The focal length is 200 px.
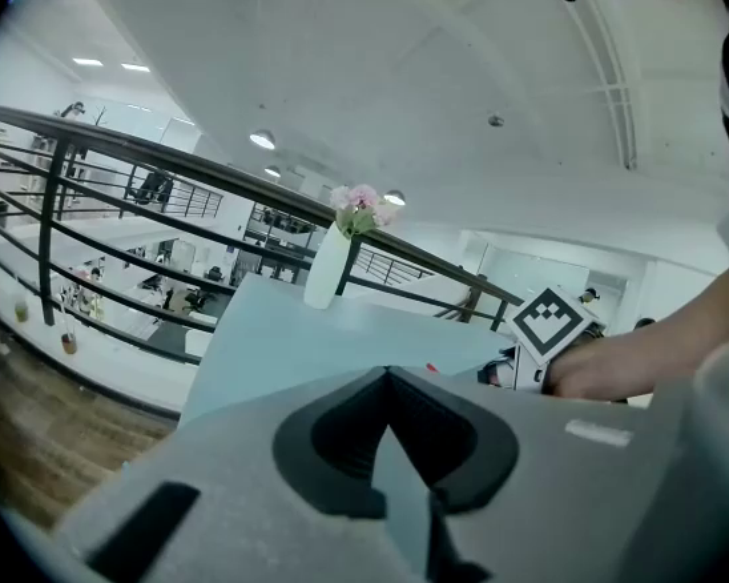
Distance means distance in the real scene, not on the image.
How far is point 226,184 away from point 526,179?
437.1cm

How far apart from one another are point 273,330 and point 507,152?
4.278m

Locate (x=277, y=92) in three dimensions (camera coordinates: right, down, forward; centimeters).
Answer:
(-180.2, -380.4, 276.4)

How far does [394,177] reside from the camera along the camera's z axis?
205.35 inches

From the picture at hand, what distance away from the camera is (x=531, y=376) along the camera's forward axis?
161mm

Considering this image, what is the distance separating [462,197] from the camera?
401.1 cm

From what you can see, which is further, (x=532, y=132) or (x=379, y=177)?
(x=379, y=177)

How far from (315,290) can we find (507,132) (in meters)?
3.799

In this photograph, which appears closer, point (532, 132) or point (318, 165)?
point (532, 132)

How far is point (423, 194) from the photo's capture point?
16.625ft

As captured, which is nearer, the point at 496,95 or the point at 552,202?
the point at 496,95

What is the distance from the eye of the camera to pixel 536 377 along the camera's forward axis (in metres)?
0.158

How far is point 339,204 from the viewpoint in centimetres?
41.3

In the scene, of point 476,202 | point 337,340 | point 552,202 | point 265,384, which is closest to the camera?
point 265,384

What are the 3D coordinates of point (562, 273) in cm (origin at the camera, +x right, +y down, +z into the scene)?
(453.7, -31.3, 348.2)

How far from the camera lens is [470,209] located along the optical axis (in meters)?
3.857

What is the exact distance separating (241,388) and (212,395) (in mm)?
33

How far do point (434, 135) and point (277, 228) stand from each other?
21.039ft

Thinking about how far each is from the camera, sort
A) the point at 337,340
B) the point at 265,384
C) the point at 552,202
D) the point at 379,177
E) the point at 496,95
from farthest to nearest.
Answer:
the point at 379,177
the point at 552,202
the point at 496,95
the point at 337,340
the point at 265,384

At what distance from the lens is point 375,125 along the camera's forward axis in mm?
3298

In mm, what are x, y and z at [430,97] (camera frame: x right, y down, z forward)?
(950, -2911, 2185)

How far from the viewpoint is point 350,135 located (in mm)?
3840

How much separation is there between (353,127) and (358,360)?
4799mm
